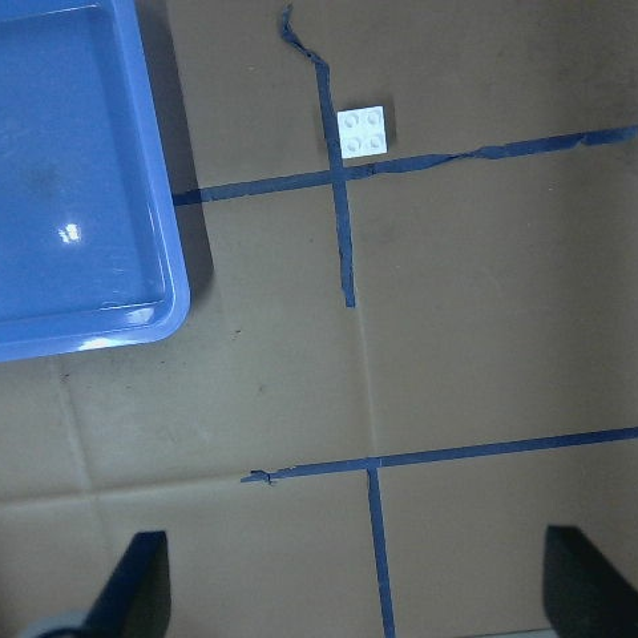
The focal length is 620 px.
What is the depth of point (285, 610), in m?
0.572
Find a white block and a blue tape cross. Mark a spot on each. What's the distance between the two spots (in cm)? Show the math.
White block: pixel (362, 125), depth ≈ 43.2 cm
Blue tape cross: pixel (323, 72), depth ≈ 44.2 cm
Difference in the image plane ≈ 4.9 cm
Depth difference = 44.2 - 43.2 = 1.0 cm
Total distance = sqrt(difference in the image plane^2 + depth difference^2) = sqrt(4.9^2 + 1.0^2) = 5.0 cm
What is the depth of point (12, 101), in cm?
45.2
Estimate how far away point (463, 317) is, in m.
0.489
